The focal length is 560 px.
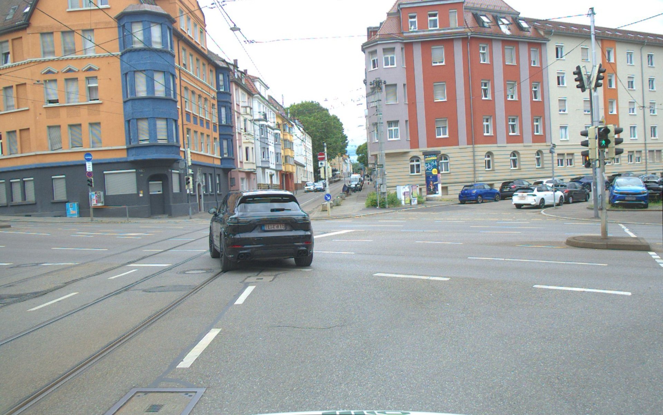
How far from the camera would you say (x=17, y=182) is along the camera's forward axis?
44.0 meters

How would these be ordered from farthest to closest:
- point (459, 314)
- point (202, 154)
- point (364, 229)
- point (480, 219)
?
point (202, 154)
point (480, 219)
point (364, 229)
point (459, 314)

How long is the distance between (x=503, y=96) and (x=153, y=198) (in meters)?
34.3

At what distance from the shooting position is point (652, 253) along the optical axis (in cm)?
1332

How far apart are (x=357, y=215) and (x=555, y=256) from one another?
61.6ft

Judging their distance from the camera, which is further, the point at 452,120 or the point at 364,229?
the point at 452,120

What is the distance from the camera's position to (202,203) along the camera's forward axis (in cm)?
5129

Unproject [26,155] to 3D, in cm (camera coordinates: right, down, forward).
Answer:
(-2400, -358, 4307)

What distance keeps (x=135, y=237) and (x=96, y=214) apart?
21.4 meters

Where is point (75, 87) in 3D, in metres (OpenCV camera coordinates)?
(-19.77, -8.41, 42.15)

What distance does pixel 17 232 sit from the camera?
2667 cm

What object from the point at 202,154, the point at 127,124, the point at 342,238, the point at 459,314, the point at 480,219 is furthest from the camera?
the point at 202,154

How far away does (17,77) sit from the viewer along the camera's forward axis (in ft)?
141

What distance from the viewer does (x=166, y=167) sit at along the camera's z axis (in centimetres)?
4250

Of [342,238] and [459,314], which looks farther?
[342,238]

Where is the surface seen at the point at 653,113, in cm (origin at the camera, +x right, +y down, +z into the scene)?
(3760, -1018, 6617)

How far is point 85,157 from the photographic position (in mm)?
37803

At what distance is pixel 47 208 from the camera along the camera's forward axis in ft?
139

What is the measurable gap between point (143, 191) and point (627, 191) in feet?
106

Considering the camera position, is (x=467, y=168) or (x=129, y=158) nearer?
(x=129, y=158)

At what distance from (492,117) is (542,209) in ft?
77.0

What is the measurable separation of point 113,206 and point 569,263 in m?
37.1

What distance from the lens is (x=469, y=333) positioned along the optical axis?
6.61 metres
